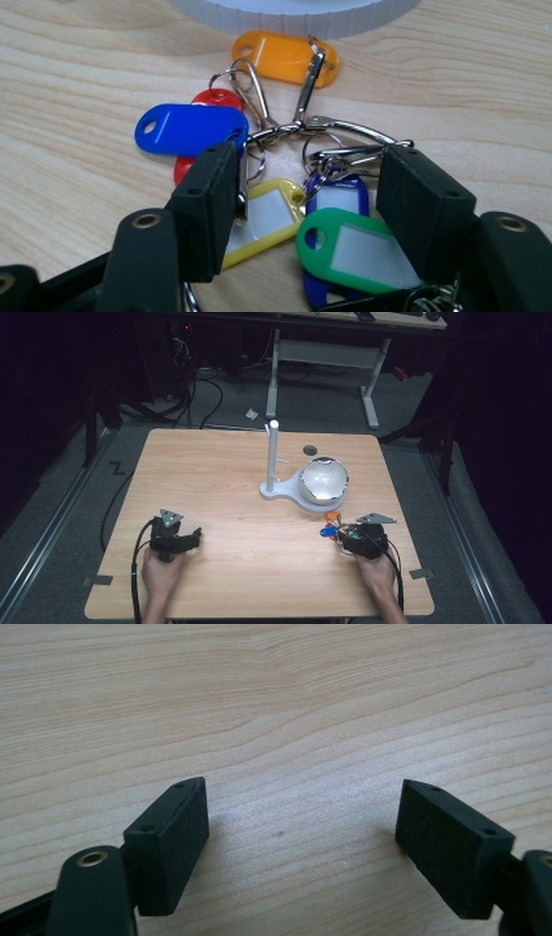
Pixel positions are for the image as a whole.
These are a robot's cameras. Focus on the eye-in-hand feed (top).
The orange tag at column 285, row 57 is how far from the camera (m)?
0.134
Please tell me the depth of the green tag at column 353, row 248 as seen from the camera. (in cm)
9.3
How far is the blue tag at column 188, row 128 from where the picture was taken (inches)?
4.6
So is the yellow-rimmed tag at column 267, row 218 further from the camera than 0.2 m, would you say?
no
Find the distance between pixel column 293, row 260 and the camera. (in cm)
10.2
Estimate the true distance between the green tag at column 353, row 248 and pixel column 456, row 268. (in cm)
3.0
